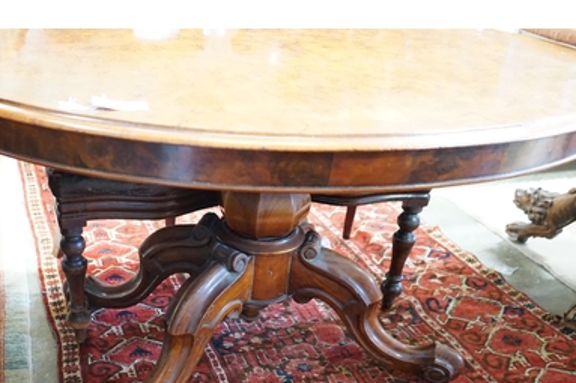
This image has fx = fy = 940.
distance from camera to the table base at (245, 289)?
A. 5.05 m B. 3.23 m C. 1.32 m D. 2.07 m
D

